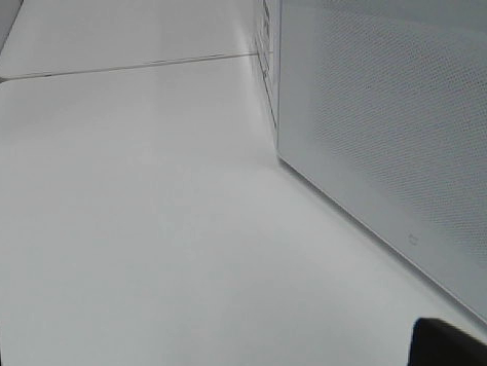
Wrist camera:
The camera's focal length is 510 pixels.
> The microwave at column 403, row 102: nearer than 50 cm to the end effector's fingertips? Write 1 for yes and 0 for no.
1
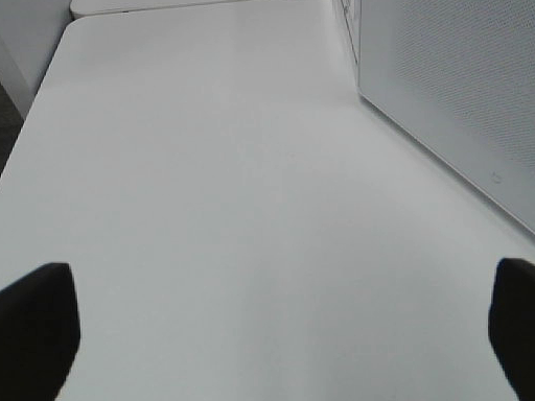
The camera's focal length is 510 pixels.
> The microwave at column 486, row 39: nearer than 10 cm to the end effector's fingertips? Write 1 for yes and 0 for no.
0
